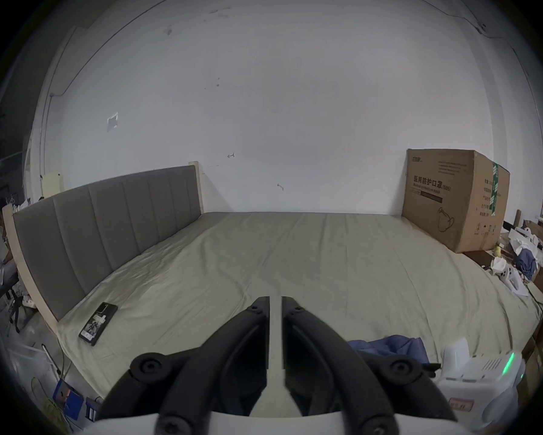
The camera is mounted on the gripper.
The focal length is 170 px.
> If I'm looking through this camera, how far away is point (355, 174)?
around 1042mm
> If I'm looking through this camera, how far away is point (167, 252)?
around 628mm
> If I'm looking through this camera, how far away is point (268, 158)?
around 1089mm
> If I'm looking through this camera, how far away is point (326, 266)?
around 522mm
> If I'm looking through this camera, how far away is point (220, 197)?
around 1212mm
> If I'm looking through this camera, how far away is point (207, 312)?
around 353mm
